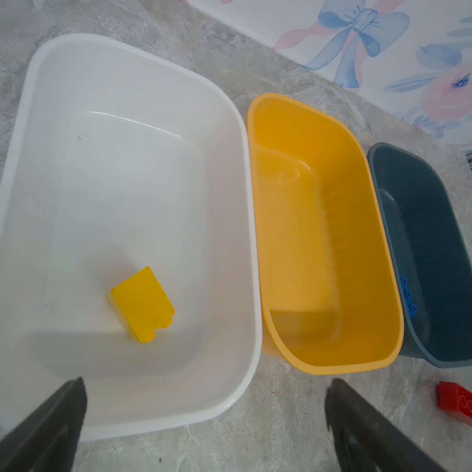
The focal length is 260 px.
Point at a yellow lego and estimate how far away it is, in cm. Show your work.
Pixel: (141, 304)
Edge pixels: (125, 280), (157, 329)
Size in pixels = √((157 - 125)² + (329 - 280)²) = 59 px
Actual size ≈ 3.9 cm
Depth = focal length × actual size / size in pixels = 260 × 3.9 / 59 = 17.2 cm
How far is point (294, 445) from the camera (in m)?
0.241
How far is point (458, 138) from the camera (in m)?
0.608
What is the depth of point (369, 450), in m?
0.070
